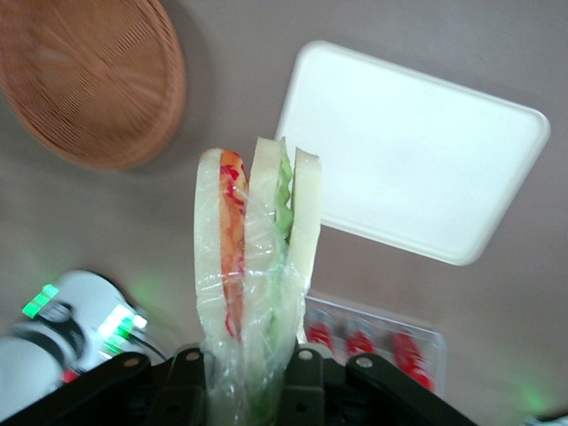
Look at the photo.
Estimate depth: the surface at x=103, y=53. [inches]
20.5 inches.
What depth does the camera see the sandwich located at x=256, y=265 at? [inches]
4.8 inches.
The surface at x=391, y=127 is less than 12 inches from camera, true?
No.
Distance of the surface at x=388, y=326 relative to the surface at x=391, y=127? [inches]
14.7 inches.
